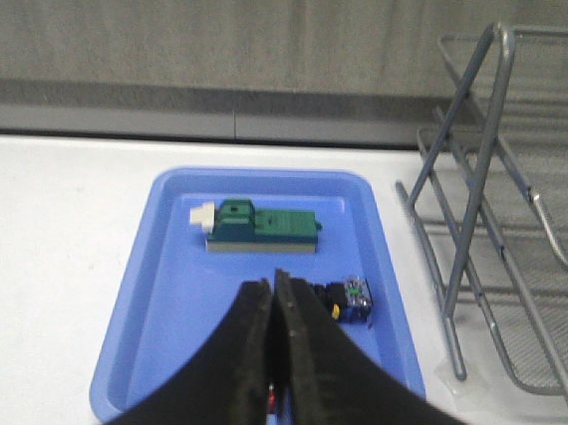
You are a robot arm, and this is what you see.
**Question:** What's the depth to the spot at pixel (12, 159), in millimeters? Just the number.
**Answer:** 661

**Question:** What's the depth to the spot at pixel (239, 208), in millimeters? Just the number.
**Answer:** 529

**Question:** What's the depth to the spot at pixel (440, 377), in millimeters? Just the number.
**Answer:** 448

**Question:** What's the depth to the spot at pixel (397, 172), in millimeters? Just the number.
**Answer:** 685

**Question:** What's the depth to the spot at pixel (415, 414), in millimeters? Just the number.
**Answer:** 65

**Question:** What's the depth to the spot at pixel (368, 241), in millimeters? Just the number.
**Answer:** 542

